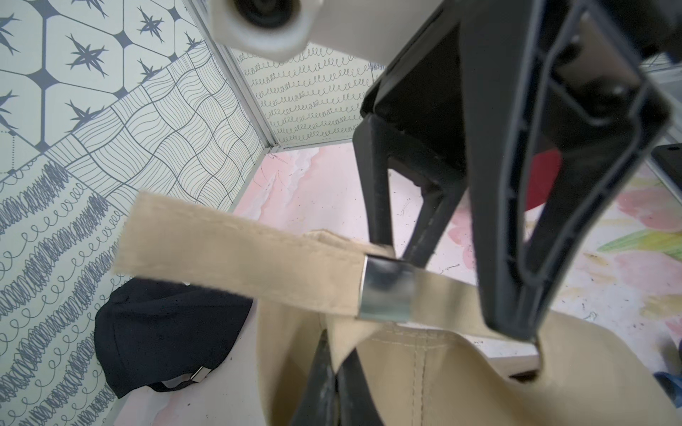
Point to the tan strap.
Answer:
(240,258)

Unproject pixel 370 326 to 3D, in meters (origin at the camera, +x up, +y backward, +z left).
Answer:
(-0.035, -0.074, -0.011)

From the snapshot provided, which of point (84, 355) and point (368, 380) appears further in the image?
point (84, 355)

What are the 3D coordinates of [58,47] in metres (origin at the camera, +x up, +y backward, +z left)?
(0.202, -0.322, 0.376)

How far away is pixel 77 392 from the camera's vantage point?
1.060 feet

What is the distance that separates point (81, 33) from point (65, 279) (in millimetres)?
328

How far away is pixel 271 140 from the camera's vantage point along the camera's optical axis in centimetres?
73.7

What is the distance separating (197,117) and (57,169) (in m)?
0.255

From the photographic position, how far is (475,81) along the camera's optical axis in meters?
0.063

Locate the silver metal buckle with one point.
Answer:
(385,291)

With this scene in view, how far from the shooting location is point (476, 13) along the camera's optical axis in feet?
0.214

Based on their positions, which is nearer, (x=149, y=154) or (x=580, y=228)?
(x=580, y=228)

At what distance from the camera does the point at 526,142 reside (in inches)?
2.24

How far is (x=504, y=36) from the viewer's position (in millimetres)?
57

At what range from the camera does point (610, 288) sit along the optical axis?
0.854ft

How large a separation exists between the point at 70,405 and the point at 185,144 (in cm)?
40.9

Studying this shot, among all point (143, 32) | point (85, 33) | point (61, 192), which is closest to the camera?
point (61, 192)

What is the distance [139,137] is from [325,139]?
0.439 meters

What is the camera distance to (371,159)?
11.0 centimetres
